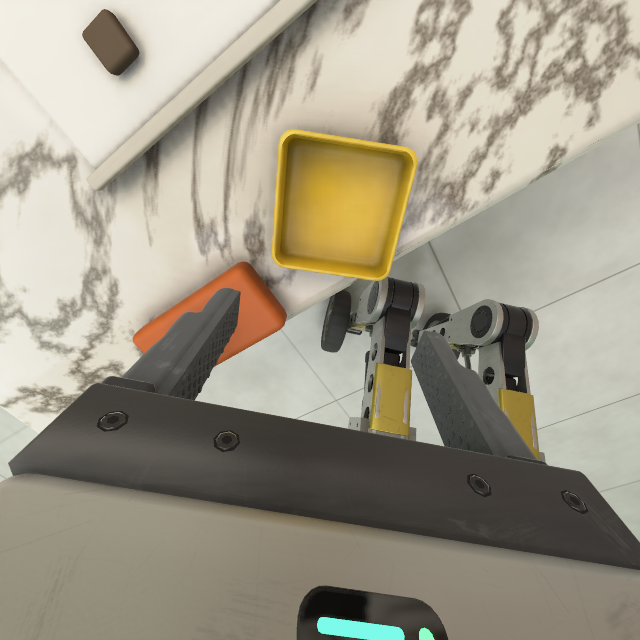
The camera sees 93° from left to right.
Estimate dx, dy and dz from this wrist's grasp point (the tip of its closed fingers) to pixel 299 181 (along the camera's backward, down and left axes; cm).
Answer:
(-7.2, -10.7, 2.0)

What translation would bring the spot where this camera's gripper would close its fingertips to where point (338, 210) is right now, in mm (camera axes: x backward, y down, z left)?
(-81, -89, -9)

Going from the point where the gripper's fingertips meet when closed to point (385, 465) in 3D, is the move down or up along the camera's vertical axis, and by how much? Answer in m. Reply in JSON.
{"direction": "down", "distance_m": 0.025}

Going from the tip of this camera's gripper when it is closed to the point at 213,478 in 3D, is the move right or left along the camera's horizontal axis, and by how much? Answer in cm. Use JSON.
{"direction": "left", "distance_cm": 2.3}

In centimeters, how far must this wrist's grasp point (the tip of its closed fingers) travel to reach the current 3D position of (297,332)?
99.6

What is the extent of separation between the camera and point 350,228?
0.784 feet

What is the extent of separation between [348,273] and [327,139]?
0.293ft

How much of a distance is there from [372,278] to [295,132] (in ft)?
0.360

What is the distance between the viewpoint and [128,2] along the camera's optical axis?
177mm

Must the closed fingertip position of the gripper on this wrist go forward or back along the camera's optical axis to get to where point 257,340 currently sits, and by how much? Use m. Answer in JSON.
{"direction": "forward", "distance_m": 0.109}

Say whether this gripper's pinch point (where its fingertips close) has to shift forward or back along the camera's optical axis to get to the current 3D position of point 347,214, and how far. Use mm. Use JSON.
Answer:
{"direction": "forward", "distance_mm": 82}

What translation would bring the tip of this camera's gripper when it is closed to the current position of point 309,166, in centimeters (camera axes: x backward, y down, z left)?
(-6.7, -11.6, 1.3)

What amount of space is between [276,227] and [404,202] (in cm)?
9.0

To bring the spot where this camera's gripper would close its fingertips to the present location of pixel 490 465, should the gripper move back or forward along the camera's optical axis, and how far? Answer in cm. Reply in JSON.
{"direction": "back", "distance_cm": 8.7}

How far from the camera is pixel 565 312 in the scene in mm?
1073

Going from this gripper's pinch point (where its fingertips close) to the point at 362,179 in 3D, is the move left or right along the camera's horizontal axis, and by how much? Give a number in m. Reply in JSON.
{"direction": "right", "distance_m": 0.026}

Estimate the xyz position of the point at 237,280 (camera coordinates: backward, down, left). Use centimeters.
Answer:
(-23.6, -3.1, 6.4)

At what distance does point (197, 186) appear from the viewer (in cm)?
23.1

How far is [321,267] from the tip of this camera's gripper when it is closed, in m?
0.091

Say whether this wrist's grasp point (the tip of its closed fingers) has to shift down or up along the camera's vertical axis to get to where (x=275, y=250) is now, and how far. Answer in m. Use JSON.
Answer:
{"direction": "up", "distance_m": 0.055}
